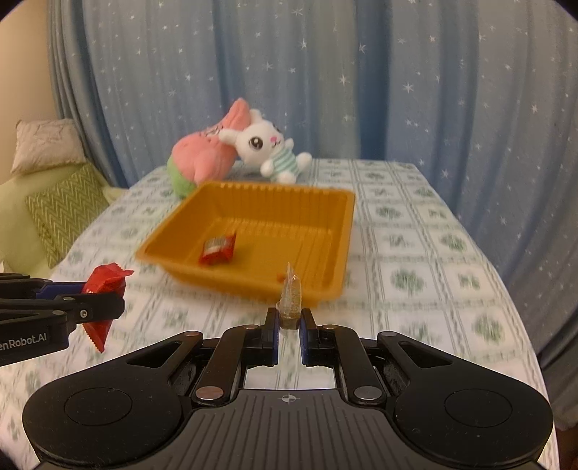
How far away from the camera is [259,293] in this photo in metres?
0.318

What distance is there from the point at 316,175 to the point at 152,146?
2.698 feet

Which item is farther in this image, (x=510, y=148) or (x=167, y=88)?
(x=167, y=88)

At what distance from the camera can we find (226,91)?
812 mm

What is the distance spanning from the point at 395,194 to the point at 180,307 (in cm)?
46.0

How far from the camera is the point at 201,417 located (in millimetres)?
47

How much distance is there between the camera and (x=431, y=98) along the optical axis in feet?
1.855

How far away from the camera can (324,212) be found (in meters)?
0.425

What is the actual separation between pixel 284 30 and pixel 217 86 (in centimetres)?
31.6

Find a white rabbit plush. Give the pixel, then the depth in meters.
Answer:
(271,152), 0.528 meters

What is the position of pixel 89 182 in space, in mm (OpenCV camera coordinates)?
(-969, -333, 1026)

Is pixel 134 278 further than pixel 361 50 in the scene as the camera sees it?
No

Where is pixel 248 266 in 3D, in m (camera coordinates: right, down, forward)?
(-0.057, 0.024, 0.386)

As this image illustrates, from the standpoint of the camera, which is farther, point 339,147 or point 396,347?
point 339,147

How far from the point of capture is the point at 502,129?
520mm

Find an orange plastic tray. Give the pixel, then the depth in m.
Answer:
(339, 231), 0.358 m

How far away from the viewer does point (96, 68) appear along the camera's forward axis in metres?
0.822

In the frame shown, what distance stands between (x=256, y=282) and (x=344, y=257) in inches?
3.99

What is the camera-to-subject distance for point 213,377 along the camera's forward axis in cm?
6.2
